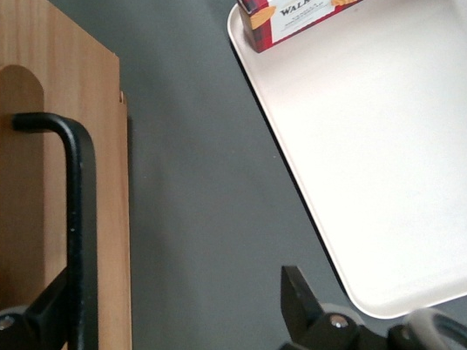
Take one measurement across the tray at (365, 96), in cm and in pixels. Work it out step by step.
True size ≈ 32.4 cm
Edges: (355, 6), (434, 303)
Size in pixels = √((434 − 355)² + (303 − 6)²) = 307 px
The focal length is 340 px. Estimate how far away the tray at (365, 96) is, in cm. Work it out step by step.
Depth = focal length × true size ÷ size in pixels = 340 × 32.4 ÷ 307 = 35.9 cm
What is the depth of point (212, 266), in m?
0.393
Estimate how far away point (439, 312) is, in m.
0.341
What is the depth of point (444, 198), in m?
0.342
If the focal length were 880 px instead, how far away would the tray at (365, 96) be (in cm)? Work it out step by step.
Depth = focal length × true size ÷ size in pixels = 880 × 32.4 ÷ 307 = 92.9 cm
